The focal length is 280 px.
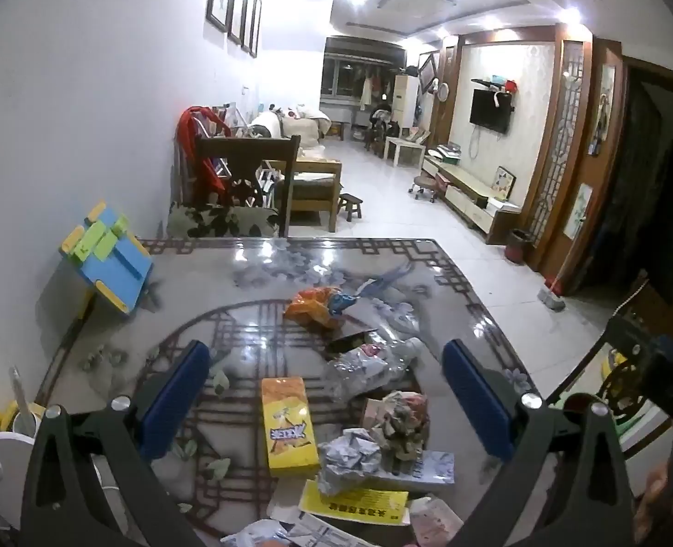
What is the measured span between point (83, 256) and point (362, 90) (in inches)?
246.84

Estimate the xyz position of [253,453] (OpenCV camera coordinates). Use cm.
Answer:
(-10.3, 23.1, 29.6)

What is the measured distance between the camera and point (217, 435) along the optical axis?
1.006ft

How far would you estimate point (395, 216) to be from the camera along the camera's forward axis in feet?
9.17

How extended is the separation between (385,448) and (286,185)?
92.4cm

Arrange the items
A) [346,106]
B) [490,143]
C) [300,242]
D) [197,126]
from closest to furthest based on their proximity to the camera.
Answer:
[300,242], [197,126], [490,143], [346,106]

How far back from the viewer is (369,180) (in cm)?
364.8

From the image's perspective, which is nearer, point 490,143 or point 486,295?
point 486,295

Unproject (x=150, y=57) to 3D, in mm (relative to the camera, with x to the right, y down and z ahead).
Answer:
(-575, -666, 538)

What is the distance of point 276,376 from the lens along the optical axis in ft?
1.31

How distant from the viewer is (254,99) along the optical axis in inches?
108.72

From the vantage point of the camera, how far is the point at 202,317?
47.3 centimetres

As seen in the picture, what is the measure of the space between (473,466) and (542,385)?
4.664 ft

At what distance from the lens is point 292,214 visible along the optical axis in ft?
8.33

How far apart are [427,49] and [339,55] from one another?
1.70m

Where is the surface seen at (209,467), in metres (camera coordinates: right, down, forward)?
(-0.155, 0.247, 0.267)

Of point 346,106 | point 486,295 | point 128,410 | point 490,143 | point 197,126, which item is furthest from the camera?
point 346,106

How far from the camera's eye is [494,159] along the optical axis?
279.0 centimetres

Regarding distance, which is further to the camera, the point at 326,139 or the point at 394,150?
the point at 326,139

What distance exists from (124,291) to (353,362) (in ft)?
1.48

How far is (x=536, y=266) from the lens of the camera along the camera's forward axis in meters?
2.20

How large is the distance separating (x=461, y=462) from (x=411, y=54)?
19.980ft

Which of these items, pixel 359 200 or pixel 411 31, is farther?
pixel 411 31
